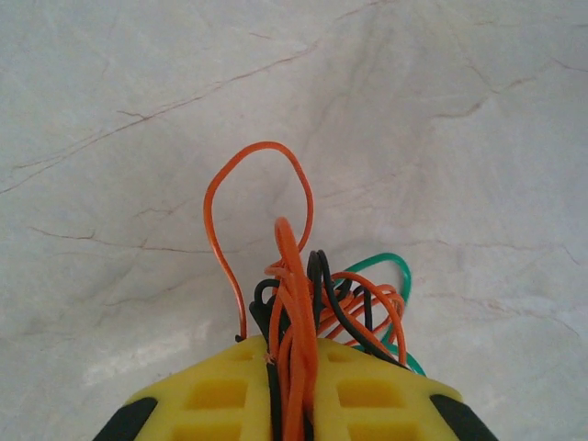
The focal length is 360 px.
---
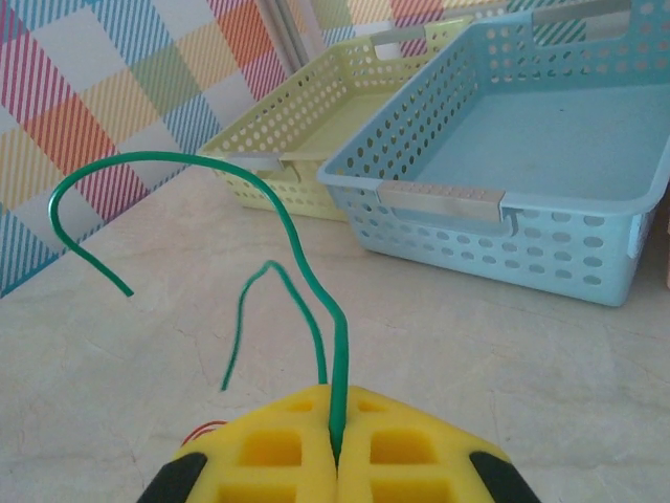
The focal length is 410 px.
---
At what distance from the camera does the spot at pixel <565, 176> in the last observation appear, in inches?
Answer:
about 12.9 in
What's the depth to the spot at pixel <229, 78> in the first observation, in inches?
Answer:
about 4.4 in
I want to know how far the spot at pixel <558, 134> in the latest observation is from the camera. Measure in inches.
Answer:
about 14.6 in
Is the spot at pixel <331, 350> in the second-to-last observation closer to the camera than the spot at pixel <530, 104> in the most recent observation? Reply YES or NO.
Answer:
YES
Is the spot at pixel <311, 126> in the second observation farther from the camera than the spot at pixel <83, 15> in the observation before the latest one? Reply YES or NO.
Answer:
YES
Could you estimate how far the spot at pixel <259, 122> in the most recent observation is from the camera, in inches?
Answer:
about 19.9 in
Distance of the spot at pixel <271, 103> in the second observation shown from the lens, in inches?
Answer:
about 20.4 in
